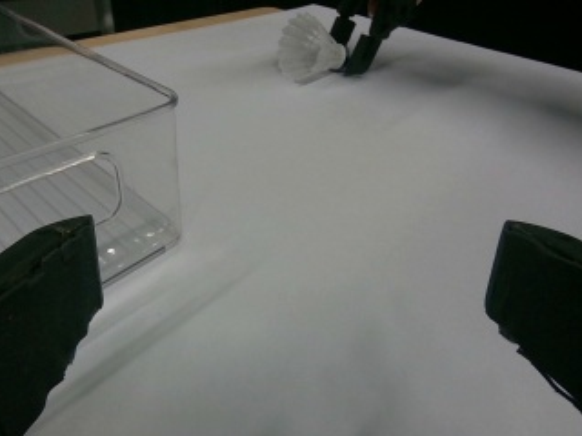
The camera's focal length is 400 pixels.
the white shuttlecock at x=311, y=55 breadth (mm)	57
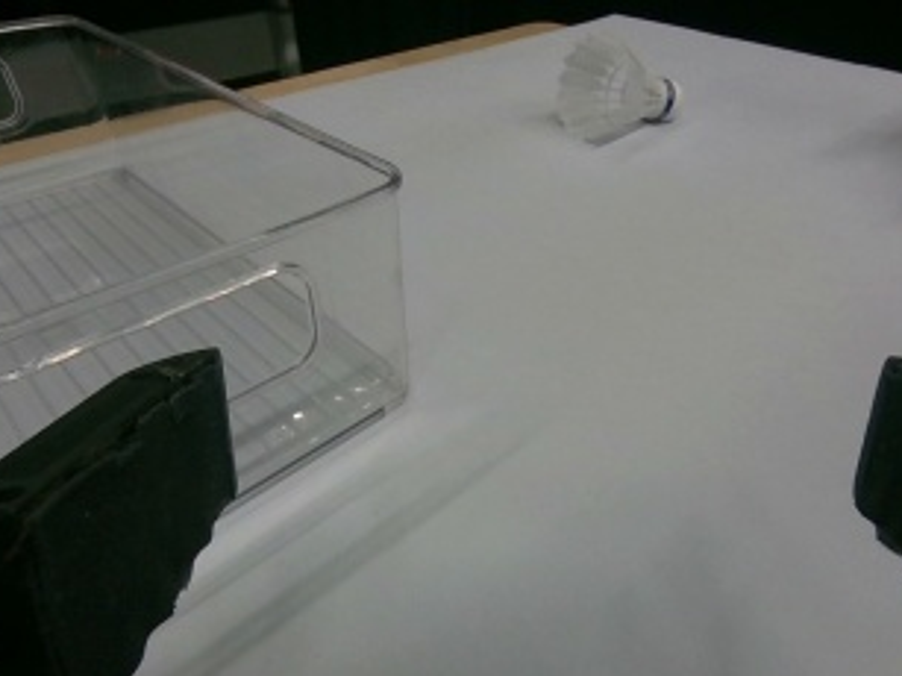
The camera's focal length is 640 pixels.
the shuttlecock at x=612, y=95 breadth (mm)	62
